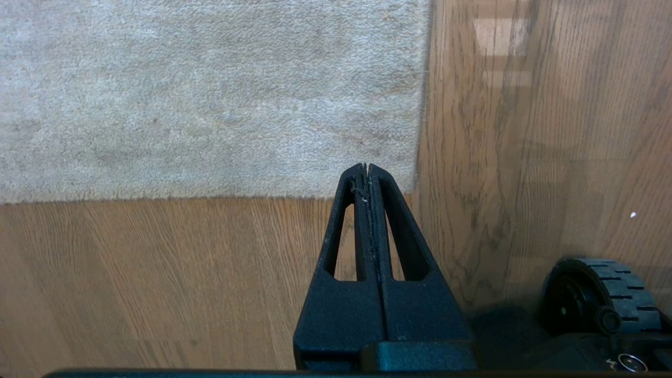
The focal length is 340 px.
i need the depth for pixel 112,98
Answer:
Around 0.433 m.
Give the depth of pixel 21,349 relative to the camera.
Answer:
Roughly 0.654 m from the viewpoint.
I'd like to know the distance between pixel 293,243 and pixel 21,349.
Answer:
Just about 0.603 m.
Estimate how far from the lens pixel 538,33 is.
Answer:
Looks like 0.386 m.
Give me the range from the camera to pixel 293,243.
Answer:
Somewhere near 0.521 m.
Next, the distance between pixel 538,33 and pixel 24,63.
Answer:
I'd say 0.628 m.
